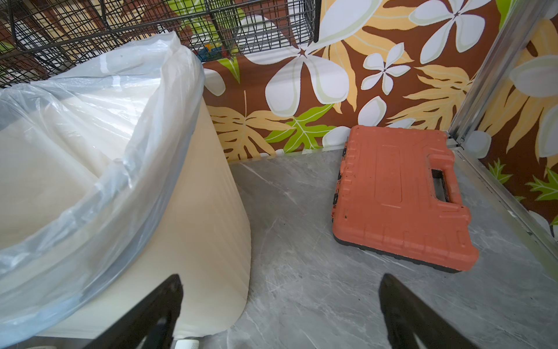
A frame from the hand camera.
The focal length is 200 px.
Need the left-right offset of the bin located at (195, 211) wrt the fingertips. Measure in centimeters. Looks like 7.1 centimeters to the left.
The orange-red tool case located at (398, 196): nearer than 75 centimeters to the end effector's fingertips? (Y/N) Y.
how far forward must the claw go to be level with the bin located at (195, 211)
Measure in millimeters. About 73 millimeters.
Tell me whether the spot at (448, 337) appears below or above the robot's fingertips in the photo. In the photo, the spot at (448, 337) is below the robot's fingertips.
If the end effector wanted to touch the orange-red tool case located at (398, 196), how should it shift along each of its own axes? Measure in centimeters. You'd move 20.1 centimeters to the right, 9.1 centimeters down and 21.9 centimeters forward.
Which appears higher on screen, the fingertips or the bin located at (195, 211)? The bin located at (195, 211) is higher in the image.
